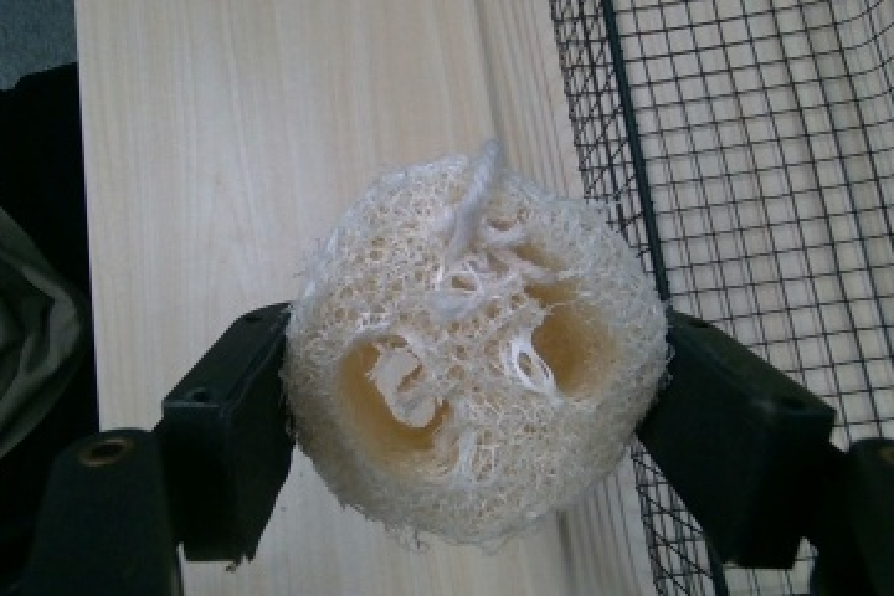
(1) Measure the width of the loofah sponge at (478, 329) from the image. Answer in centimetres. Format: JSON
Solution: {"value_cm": 5.1}
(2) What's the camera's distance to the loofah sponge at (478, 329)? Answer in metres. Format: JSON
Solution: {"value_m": 0.072}
